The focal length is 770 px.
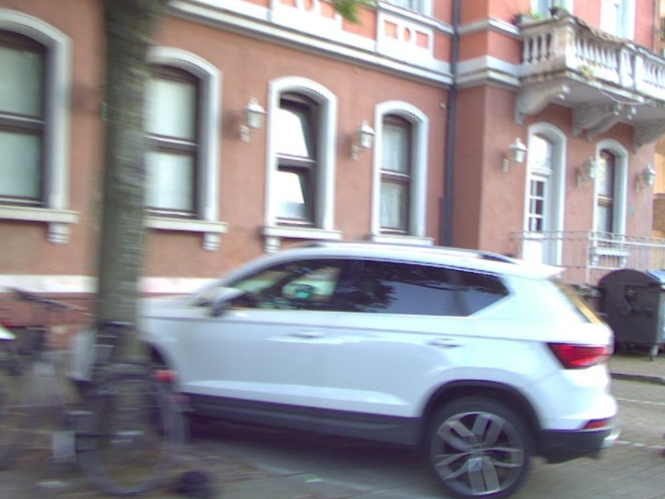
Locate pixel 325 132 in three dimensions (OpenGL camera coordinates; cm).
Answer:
(-14, 179, -1237)

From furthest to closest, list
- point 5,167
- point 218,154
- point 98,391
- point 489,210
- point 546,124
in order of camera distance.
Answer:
point 546,124, point 489,210, point 218,154, point 5,167, point 98,391

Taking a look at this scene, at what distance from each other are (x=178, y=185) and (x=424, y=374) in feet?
21.2

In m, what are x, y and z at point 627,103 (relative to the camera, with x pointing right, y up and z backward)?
(5.72, 2.72, -15.82)

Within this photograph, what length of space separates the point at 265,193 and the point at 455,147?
452cm

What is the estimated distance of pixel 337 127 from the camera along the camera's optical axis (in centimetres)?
1253

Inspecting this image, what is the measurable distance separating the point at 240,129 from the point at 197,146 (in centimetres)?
73

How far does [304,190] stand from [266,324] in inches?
284

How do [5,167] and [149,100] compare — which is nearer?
[149,100]

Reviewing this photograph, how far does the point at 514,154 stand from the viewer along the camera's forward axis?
14.3 m

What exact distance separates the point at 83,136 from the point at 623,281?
9625mm

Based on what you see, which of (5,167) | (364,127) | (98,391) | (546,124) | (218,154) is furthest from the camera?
(546,124)

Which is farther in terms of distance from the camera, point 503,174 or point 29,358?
point 503,174

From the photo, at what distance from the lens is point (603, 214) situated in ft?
57.0

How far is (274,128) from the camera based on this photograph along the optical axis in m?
11.6

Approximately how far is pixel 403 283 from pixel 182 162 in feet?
20.1

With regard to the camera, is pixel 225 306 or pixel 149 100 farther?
pixel 225 306

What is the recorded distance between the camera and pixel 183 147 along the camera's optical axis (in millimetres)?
10717

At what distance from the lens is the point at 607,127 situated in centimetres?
1635

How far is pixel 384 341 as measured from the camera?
5270 mm

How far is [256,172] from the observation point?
37.2 feet

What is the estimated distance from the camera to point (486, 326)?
203 inches

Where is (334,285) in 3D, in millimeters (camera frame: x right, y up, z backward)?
(4, -248, -5469)
